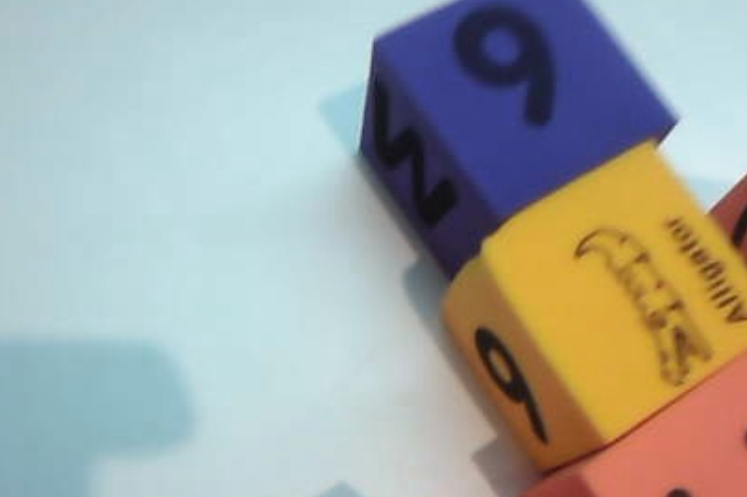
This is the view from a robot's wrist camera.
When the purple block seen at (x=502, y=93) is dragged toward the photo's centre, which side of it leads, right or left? left
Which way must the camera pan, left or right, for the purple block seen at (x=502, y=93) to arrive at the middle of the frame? right
